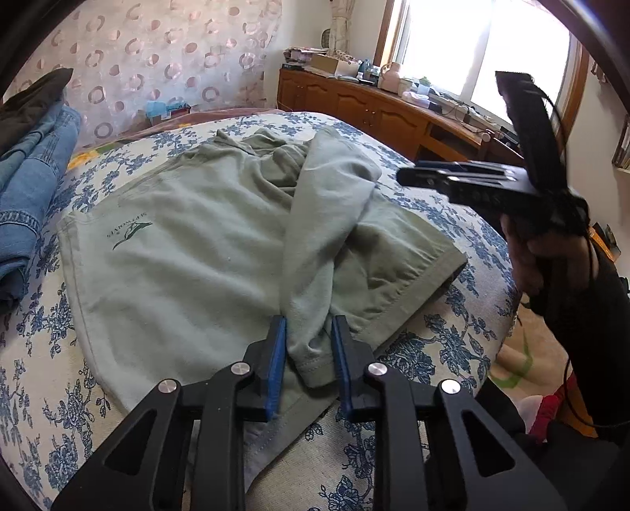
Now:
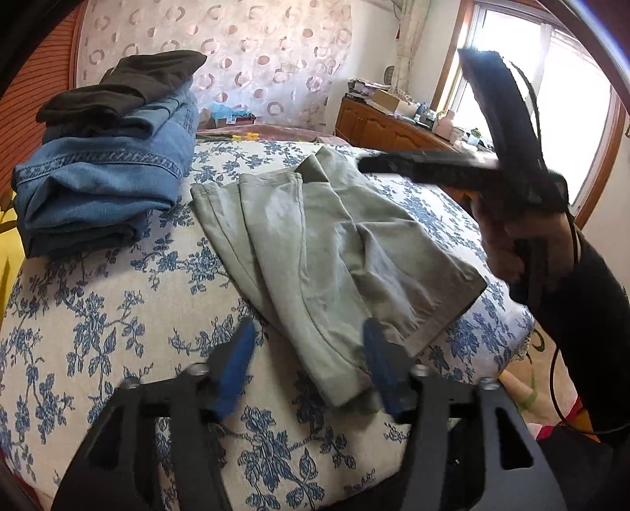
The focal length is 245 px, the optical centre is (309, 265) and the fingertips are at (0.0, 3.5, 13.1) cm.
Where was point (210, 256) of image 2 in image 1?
[65, 307]
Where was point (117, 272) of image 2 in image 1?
[10, 339]
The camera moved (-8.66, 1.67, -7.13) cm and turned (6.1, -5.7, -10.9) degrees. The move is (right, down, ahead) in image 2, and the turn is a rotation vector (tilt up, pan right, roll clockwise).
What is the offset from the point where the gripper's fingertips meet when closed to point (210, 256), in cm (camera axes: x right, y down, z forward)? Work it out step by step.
Match in image 1: (65, 307)
Lens distortion: too large to triangulate
Estimated depth ≈ 19.2 cm
Right of the camera ≈ -8.3 cm
Down from the camera ≈ -0.7 cm
Offset = (right, down, depth) - fingertips = (-8.3, -0.7, 19.2) - (0.0, 3.5, 13.1) = (-8.3, -4.2, 6.1) cm
Between the fingers? no
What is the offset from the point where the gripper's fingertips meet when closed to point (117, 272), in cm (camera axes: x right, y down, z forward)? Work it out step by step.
Match in image 1: (10, 339)
Lens distortion: too large to triangulate
Estimated depth ≈ 15.7 cm
Right of the camera ≈ -15.9 cm
Down from the camera ≈ 0.6 cm
Offset = (right, down, depth) - fingertips = (-15.9, 0.6, 15.7) - (0.0, 3.5, 13.1) = (-15.9, -2.9, 2.6) cm
Between the fingers? no
